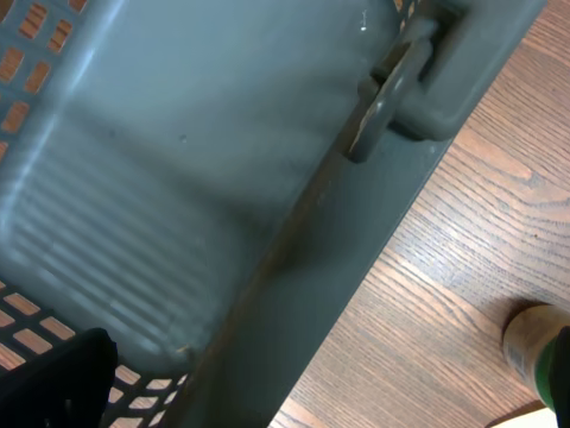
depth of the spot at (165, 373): 334 mm
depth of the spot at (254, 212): 319 mm
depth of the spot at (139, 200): 334 mm
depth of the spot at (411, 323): 327 mm
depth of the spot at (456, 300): 319 mm
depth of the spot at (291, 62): 307 mm
